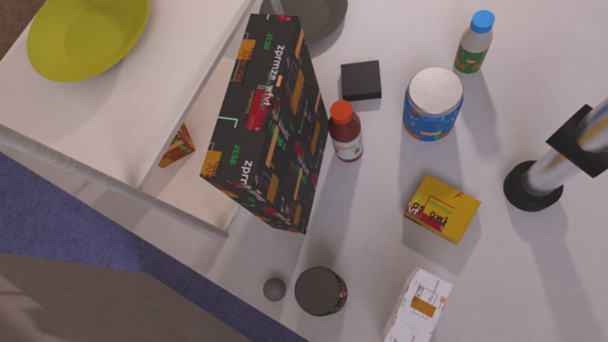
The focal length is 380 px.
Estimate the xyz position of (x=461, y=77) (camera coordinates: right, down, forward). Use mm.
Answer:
(264, -156, 639)

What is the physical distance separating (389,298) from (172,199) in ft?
1.284

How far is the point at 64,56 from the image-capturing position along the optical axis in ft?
1.555

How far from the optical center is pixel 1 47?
1871 millimetres

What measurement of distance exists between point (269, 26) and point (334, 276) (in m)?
0.304

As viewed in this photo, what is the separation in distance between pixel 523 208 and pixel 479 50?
0.240m

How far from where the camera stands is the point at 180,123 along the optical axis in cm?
42.1

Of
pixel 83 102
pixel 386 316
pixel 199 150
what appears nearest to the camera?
pixel 83 102

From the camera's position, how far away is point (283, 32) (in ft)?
1.326

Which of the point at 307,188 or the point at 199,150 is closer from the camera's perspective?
the point at 307,188

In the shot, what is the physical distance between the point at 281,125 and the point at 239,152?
0.065 meters

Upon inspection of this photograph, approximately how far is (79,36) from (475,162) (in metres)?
0.581

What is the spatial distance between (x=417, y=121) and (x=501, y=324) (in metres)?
0.300

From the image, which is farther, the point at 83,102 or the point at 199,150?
the point at 199,150

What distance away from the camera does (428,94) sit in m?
0.537

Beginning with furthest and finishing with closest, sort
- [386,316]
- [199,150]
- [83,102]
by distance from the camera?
[199,150] → [386,316] → [83,102]

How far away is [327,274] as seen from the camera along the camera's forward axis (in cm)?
47.8

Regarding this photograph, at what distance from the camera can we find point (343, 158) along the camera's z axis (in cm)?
61.7

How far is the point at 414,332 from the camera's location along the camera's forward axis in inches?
15.27

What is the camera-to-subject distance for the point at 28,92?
1.552 feet

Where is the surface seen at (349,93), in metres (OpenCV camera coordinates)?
(0.078, -0.132, 0.647)

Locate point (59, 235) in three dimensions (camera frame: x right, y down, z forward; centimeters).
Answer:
(-108.0, 28.3, 168.5)

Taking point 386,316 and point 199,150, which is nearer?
point 386,316
